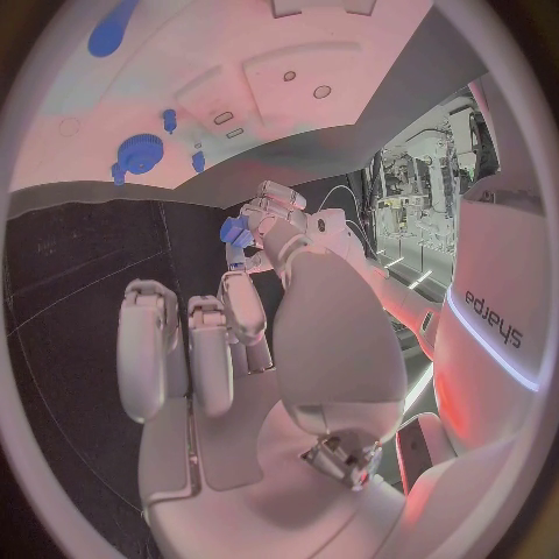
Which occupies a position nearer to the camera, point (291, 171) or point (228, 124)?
point (228, 124)

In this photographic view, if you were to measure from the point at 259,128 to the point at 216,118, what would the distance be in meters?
0.074

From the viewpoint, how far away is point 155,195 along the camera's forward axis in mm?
280

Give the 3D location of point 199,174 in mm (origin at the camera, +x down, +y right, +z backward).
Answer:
(-178, -160, -282)

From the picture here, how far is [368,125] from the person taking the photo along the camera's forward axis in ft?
0.691

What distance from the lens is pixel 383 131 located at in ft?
0.741

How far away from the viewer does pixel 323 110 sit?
6.47 inches

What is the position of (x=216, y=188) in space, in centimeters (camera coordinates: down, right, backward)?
(-21.1, -17.1, -40.7)

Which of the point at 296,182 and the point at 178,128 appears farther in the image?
the point at 296,182

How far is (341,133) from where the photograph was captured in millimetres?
242

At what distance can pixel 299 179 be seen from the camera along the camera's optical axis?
0.561 m

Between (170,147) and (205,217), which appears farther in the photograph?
(205,217)

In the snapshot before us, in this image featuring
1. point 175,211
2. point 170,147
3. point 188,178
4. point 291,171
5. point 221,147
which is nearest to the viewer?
point 170,147

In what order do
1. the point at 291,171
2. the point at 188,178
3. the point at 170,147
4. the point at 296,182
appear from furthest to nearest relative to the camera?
the point at 296,182 → the point at 291,171 → the point at 188,178 → the point at 170,147

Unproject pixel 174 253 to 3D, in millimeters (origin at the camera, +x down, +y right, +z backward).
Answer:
(-123, -611, -826)

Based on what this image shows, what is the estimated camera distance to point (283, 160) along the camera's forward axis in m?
0.342

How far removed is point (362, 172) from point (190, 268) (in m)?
1.051

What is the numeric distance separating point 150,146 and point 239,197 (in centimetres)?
49.6

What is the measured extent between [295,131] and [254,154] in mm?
95

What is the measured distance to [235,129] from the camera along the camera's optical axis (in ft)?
0.567

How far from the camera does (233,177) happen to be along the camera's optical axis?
14.55 inches

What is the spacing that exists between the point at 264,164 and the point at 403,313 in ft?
1.616

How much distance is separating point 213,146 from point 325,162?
344 millimetres
